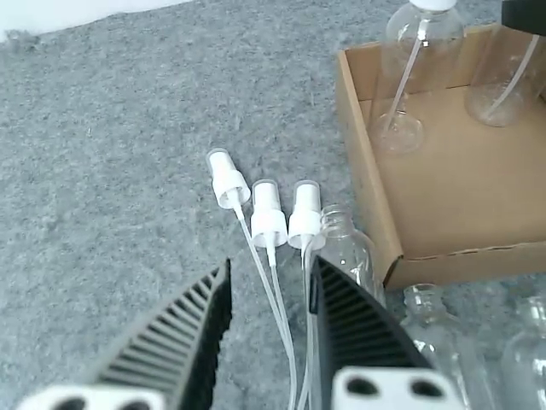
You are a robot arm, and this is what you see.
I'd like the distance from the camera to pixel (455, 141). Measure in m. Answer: It's 0.289 metres away.
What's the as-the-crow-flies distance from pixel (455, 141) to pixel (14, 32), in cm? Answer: Approximately 47.0 centimetres.
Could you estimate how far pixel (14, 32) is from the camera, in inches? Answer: Looks like 16.8 inches.
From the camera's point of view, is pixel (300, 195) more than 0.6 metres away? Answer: no
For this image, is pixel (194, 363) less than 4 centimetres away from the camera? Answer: no
